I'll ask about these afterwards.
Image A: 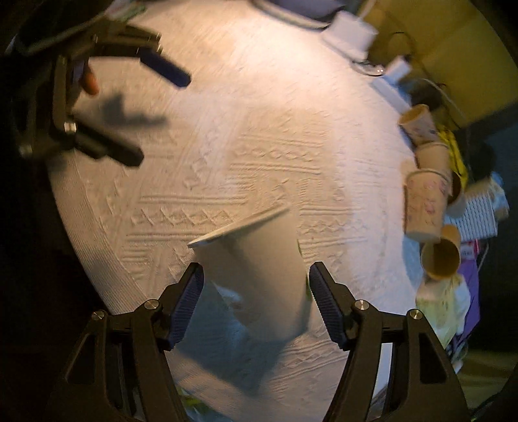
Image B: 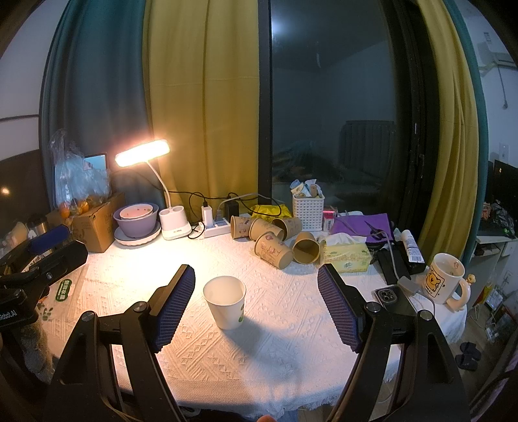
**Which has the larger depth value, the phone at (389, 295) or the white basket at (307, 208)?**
white basket

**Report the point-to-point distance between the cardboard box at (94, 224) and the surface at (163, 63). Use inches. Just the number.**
20.9

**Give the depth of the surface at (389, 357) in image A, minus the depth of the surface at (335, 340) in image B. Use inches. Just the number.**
-4.1

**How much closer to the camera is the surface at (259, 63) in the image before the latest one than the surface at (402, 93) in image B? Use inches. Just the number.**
21.5

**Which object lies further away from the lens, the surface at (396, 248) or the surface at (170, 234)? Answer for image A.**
surface at (396, 248)

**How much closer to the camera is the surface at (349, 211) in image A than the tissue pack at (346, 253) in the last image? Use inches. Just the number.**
9.3

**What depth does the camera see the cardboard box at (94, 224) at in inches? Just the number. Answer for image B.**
17.6

